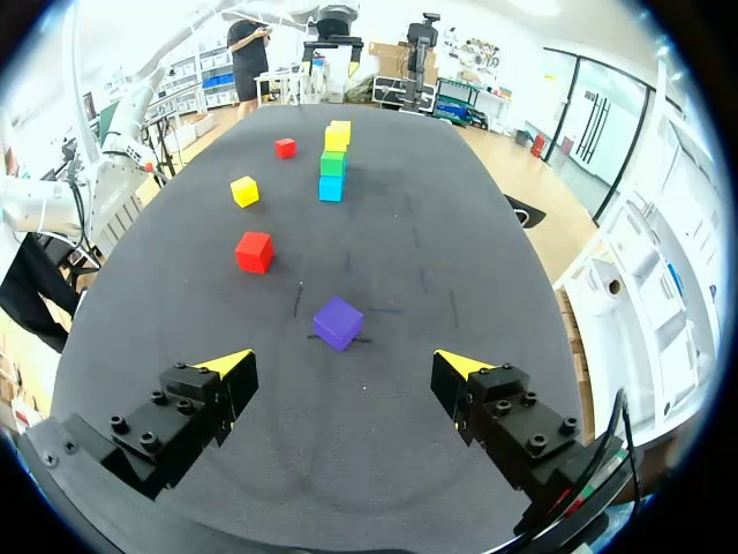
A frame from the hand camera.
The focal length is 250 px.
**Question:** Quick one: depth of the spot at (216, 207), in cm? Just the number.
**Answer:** 32.2

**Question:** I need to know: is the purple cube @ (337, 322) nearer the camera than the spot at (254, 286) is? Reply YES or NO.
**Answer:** YES

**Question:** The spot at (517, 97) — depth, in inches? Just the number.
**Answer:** 108.4

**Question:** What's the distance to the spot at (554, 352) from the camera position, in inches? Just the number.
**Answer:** 7.9

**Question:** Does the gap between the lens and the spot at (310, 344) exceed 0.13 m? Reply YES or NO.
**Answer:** YES

